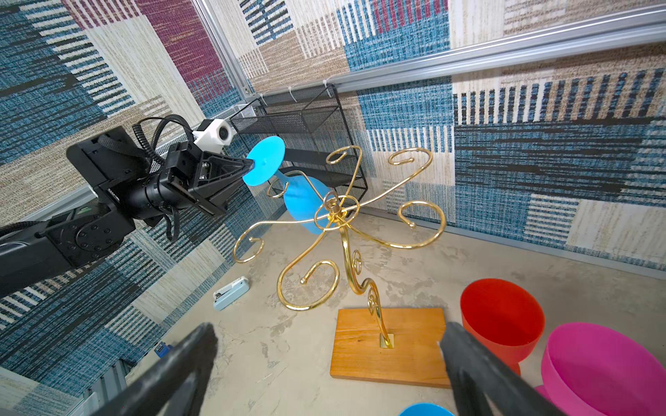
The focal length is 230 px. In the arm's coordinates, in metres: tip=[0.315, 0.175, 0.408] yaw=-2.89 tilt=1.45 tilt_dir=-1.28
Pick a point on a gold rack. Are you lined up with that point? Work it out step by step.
Gold rack: at (338, 213)
Where the gripper would land, going straight down: below the image
Error right in the image ≈ -0.013 m
Error up in the image ≈ 0.176 m
Image right, in the arm's axes = (cos(yaw), sin(yaw)) = (cos(-2.89), sin(-2.89)) = (-0.969, -0.249)
Image up, in the arm's axes = (-sin(yaw), cos(yaw)) = (0.249, -0.969)
Move = error right × image right + error up × image up = -0.013 × (-0.969, -0.249) + 0.176 × (0.249, -0.969) = (0.056, -0.167) m
New position = tip + move = (0.315, 0.175) + (0.056, -0.167) = (0.371, 0.008) m
Length of the move = √(0.056² + (-0.167)²) = 0.176 m
Lined up (within 0.02 m)? 0.176 ≥ 0.02, so no
